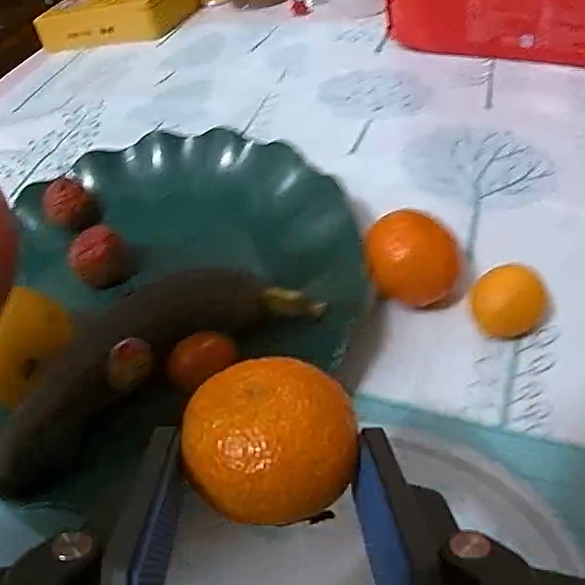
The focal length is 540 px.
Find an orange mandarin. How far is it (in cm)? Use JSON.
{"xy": [269, 440], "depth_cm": 10.5}
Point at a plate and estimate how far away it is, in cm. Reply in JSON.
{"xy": [267, 188], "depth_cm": 29.9}
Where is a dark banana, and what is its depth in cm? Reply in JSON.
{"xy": [66, 382], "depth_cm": 20.7}
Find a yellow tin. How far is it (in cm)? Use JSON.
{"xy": [116, 15], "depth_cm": 52.0}
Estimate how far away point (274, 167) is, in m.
0.300
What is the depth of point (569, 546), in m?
0.165
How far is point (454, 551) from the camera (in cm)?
7.6
